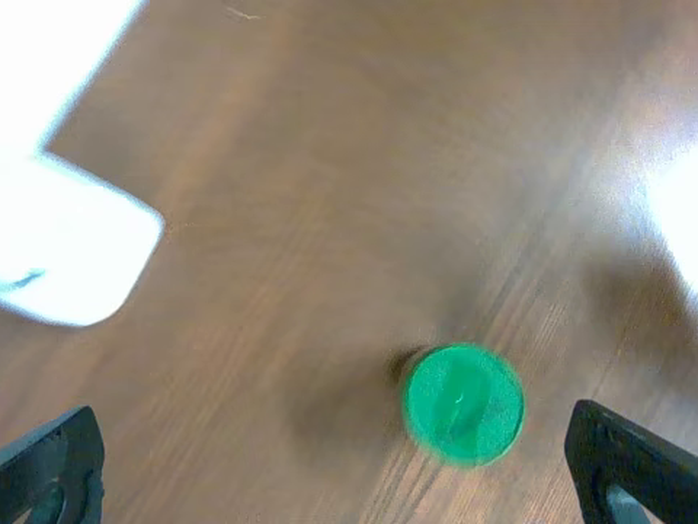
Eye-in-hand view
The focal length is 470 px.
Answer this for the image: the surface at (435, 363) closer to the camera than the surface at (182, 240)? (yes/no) Yes.
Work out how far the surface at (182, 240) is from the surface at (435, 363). approx 22.7 centimeters
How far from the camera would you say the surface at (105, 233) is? It's about 32.7 centimeters away.
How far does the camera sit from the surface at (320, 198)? It's roughly 38.1 centimeters from the lens.
